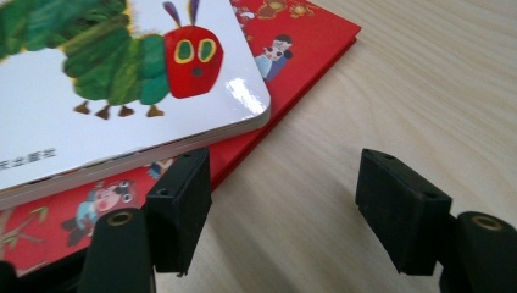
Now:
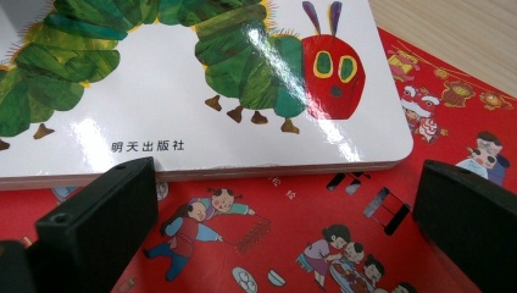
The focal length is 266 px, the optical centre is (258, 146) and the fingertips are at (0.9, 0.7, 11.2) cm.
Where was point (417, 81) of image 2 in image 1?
[242, 1]
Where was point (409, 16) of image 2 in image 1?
out of view
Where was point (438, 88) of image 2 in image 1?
[257, 5]
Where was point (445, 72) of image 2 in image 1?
out of view
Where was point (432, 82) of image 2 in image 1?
[254, 1]
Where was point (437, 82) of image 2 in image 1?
[258, 1]
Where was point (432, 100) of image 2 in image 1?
[248, 15]
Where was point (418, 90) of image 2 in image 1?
[240, 9]
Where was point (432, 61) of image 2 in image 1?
out of view
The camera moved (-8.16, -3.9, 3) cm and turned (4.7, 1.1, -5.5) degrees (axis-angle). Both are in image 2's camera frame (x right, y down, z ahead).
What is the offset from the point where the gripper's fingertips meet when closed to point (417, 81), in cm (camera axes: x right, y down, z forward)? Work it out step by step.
In image 1: (242, 1)
Lens distortion: small
With the camera's turn undone = (242, 1) rotated by (-4.7, -1.1, 5.5) degrees = (250, 27)
Parallax in x = 250 - 417 = -167 px
Pixels from centre = 250 - 258 = -8 px
Depth = (focal length × move right - pixels from centre × move ahead) / parallax = (266 × (-8.16) - (-8) × 3) / (-167) = (-2170.56 - (-24)) / (-167) = -2146.56 / (-167) = 12.9 cm
Right of the camera = (x - centre x) × depth / focal length = (417 - 258) × 12.9 / 266 = 7.7 cm
Down from the camera = (y - centre y) × depth / focal length = (81 - 146) × 12.9 / 266 = -3.2 cm
From the fingertips = (right, down, depth) - fingertips = (7.7, -3.2, 12.9) - (0.9, 0.7, 11.2) = (6.8, -3.9, 1.7) cm
Is that point where the fingertips would close? no
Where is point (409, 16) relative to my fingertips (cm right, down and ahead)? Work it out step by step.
In image 1: out of view, so can't triangulate
Depth ≈ 17.2 cm
Right of the camera ≈ 9.9 cm
Down from the camera ≈ -8.5 cm
From the fingertips = (right, down, depth) - fingertips = (9.9, -8.5, 17.2) - (0.9, 0.7, 11.2) = (9.0, -9.2, 6.0) cm
Is that point where the fingertips would close? no
